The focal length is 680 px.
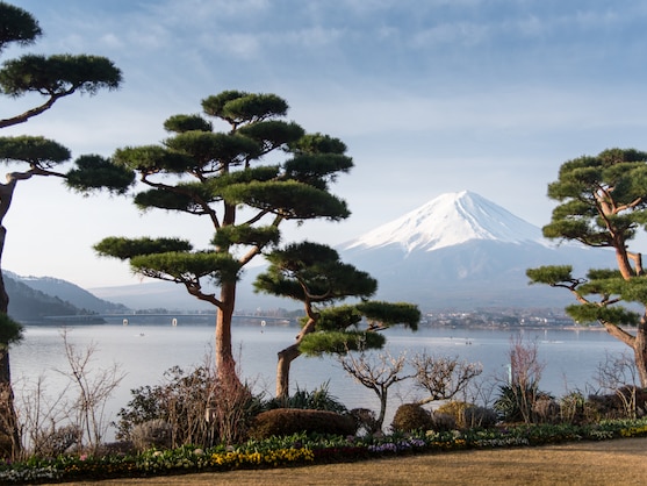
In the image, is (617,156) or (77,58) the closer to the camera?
(77,58)

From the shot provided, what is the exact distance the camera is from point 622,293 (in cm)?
1117

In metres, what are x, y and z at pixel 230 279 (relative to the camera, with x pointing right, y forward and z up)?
(-1.24, 9.02, -0.49)

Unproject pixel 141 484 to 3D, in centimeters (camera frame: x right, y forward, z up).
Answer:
(-148, 552, -196)

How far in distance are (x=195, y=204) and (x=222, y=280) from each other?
6.13ft

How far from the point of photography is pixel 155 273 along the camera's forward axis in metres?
8.95

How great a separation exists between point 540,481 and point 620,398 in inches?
222

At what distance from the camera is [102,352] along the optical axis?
25749 mm

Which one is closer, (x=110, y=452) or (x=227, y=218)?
(x=110, y=452)

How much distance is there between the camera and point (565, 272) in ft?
41.5

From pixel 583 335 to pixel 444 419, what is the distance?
58437mm

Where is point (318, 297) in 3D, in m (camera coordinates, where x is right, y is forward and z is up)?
(-0.07, 10.43, -0.83)

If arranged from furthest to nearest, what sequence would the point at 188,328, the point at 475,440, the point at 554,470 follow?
the point at 188,328 > the point at 475,440 > the point at 554,470

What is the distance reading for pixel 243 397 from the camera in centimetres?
796

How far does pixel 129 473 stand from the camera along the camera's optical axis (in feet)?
19.2

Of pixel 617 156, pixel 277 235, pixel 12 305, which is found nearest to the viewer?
pixel 277 235

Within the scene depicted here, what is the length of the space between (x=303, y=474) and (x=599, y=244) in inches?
359

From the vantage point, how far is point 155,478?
18.9ft

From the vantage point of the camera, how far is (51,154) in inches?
341

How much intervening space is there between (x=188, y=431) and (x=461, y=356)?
22.8 m

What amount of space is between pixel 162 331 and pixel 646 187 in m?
47.6

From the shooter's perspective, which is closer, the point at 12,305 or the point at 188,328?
the point at 12,305

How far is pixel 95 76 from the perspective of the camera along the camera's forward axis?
27.3 ft
